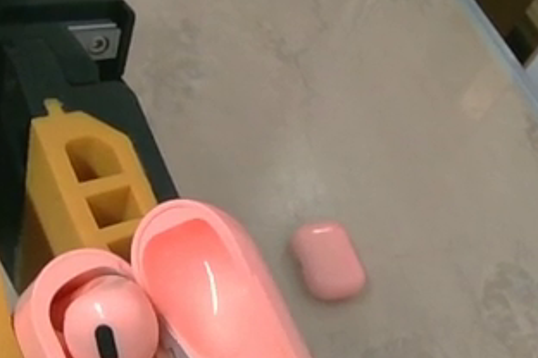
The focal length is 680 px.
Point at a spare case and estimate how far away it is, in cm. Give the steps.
Pixel: (328, 260)
Endpoints: (316, 224), (342, 301)
Size in the image = √((342 - 316)² + (301 - 224)²) = 81 px
True size ≈ 5.9 cm
Depth = focal length · true size / size in the image = 680 · 5.9 / 81 = 49.5 cm
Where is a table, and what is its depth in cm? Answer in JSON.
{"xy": [464, 136], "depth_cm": 64.6}
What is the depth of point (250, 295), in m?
0.110
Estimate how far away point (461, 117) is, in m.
0.662
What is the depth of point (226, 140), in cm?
54.7
